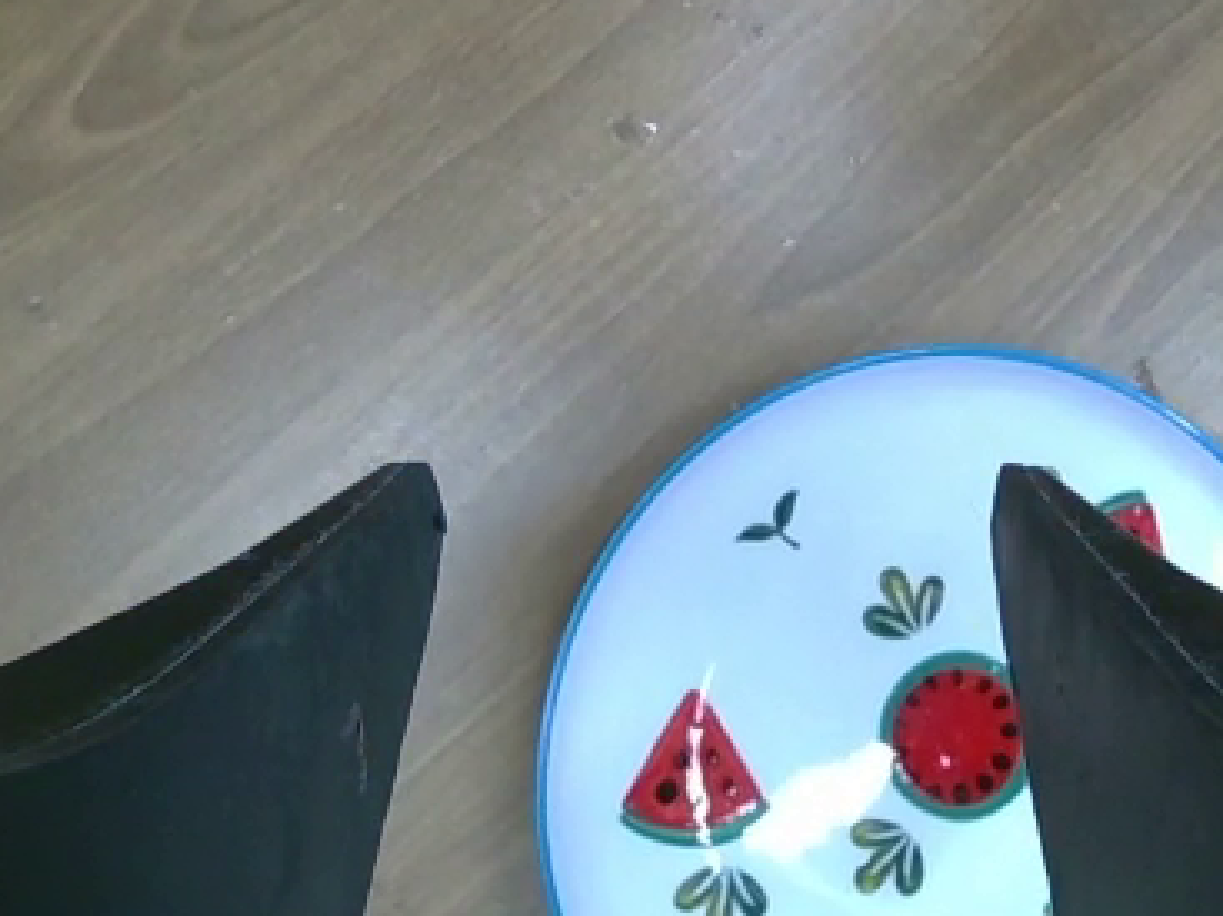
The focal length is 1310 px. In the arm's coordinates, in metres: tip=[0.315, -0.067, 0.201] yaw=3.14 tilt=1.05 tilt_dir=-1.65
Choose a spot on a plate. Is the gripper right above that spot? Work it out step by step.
Plate: at (784, 797)
Spot straight below the gripper: (645, 528)
Error right in the image ≈ 0.035 m
Error up in the image ≈ -0.065 m
Image right, in the arm's axes = (cos(yaw), sin(yaw)) = (cos(3.14), sin(3.14)) = (-1.000, 0.002)
Image up, in the arm's axes = (-sin(yaw), cos(yaw)) = (-0.002, -1.000)
Move = error right × image right + error up × image up = 0.035 × (-1.000, 0.002) + (-0.065) × (-0.002, -1.000) = (-0.035, 0.065) m
New position = tip + move = (0.315, -0.067) + (-0.035, 0.065) = (0.280, -0.002) m
Length of the move = √((-0.035)² + 0.065²) = 0.074 m
Lined up (within 0.02 m)? 0.074 ≥ 0.02, so no
